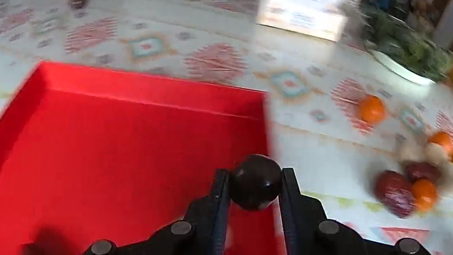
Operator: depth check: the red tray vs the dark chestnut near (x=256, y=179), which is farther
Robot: the red tray
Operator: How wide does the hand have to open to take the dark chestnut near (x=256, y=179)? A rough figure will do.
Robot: 0.03 m
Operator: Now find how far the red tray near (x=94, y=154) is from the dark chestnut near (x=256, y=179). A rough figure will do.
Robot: 0.15 m
